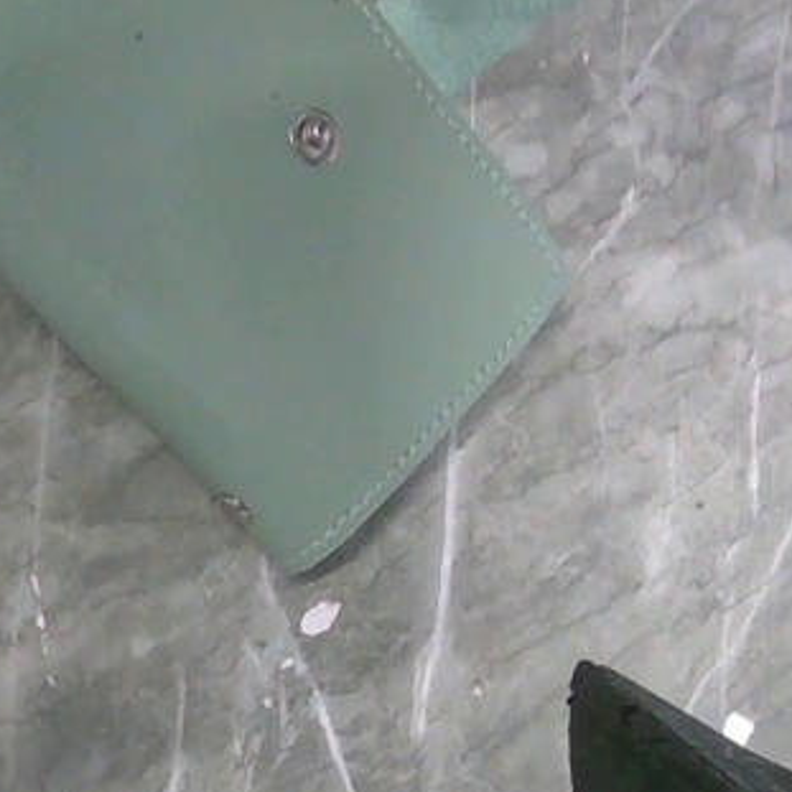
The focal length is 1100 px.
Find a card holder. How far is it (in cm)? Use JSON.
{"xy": [197, 156], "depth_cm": 17.5}
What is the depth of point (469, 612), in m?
0.220
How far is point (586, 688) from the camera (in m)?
0.140
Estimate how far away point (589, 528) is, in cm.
22.9
